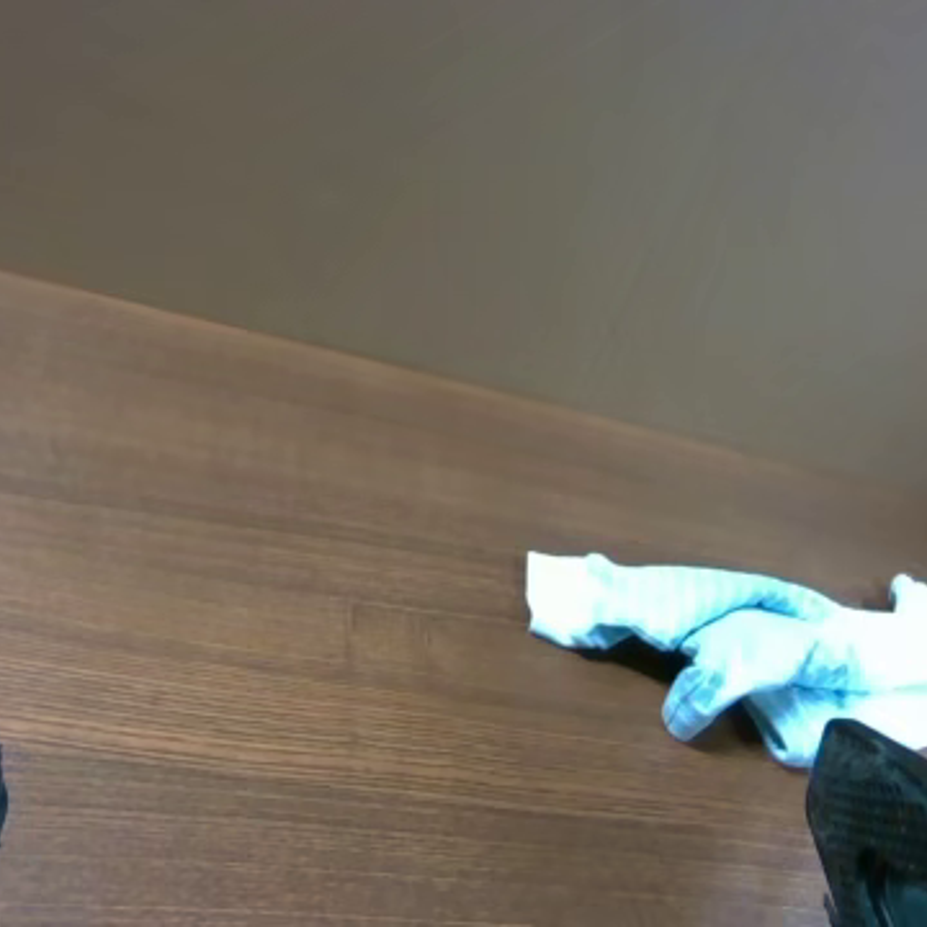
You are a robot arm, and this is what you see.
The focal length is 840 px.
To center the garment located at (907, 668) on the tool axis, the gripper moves 9.4 inches to the right and 7.5 inches down.
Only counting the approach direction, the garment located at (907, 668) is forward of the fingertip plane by 9.7 inches.
